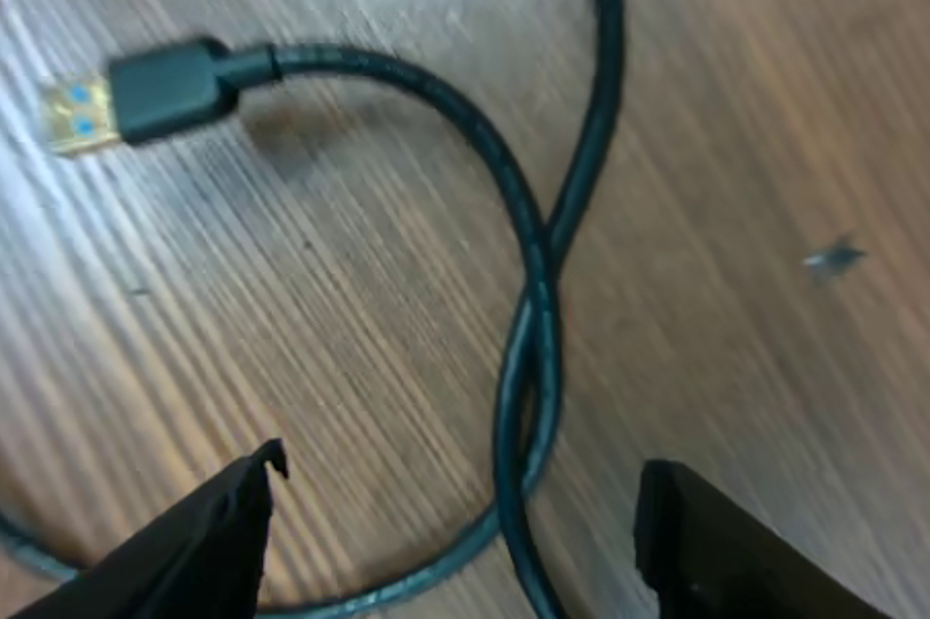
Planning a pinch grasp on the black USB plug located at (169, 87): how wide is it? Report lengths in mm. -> Best guess: 14 mm.
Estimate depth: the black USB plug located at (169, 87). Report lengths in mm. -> Approximately 109 mm.
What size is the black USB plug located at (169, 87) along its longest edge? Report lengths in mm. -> Estimated 41 mm.
